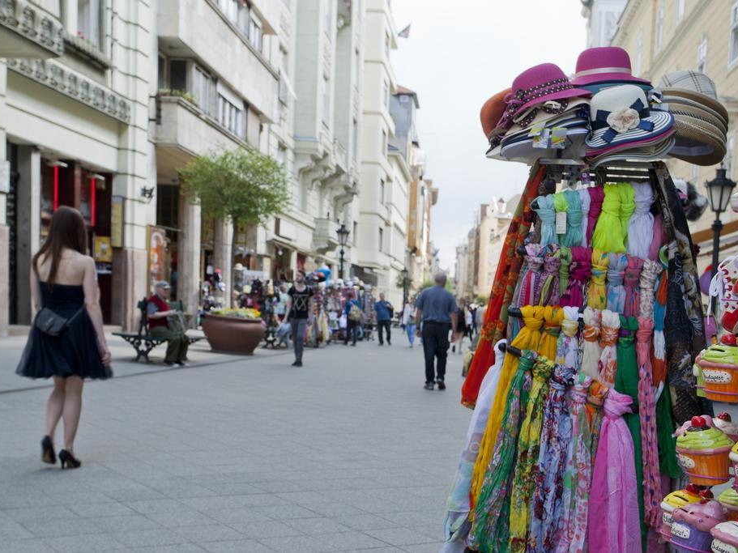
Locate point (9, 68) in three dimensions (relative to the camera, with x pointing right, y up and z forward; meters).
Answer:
(-7.56, 4.38, 15.41)

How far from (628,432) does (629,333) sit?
0.40m

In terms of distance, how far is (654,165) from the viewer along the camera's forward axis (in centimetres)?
319

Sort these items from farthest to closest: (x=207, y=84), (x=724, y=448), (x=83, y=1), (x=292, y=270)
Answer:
(x=292, y=270) → (x=207, y=84) → (x=83, y=1) → (x=724, y=448)

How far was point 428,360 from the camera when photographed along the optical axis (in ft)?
39.7

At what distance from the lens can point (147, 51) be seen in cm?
2056

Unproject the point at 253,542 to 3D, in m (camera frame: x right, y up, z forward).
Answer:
(-0.63, -1.44, 3.97)

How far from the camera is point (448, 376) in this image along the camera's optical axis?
1518 centimetres

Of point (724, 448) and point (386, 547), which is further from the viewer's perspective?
point (386, 547)

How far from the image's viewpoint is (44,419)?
7.08m

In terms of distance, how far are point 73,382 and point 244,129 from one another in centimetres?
2343

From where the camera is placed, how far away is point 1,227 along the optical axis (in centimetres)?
1499

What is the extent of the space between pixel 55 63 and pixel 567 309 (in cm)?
1673

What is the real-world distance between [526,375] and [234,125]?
2501cm

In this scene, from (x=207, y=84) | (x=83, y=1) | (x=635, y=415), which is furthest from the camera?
(x=207, y=84)

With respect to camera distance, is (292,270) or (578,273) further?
(292,270)

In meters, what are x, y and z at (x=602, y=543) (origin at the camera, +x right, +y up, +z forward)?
(0.92, -1.06, 2.88)

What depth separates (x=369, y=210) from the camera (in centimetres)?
6028

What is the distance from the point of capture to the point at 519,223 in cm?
335

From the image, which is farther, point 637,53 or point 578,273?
point 637,53

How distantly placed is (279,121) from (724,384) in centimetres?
3221

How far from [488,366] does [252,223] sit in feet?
58.4

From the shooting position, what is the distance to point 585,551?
2.91m
